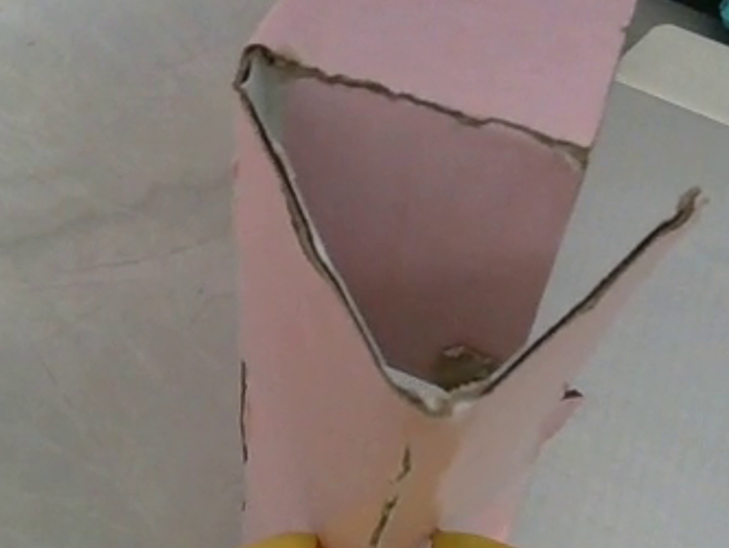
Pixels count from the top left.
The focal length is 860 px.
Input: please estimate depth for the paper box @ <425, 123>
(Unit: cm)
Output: 6.7
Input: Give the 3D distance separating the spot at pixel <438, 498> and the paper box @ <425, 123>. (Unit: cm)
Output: 3.4
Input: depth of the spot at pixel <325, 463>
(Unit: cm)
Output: 8.1
